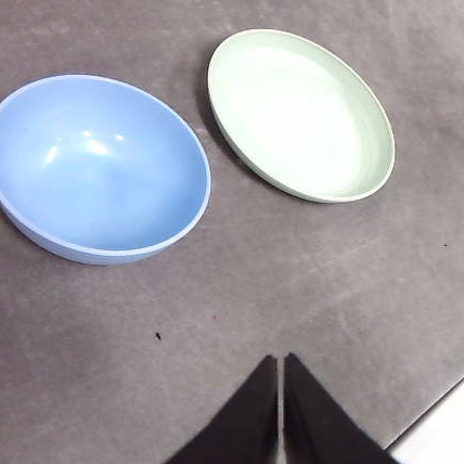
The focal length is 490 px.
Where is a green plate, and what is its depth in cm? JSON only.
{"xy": [298, 115], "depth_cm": 49.4}
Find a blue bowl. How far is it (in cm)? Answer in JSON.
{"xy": [98, 171], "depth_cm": 35.7}
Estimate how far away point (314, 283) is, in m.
0.413
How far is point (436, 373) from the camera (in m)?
0.430
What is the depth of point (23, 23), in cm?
39.7
